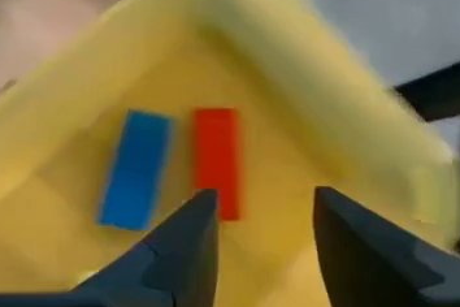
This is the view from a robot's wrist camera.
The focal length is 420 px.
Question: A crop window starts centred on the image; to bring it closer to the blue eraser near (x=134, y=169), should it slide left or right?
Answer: Left.

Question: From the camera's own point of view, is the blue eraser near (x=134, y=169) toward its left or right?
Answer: Left.

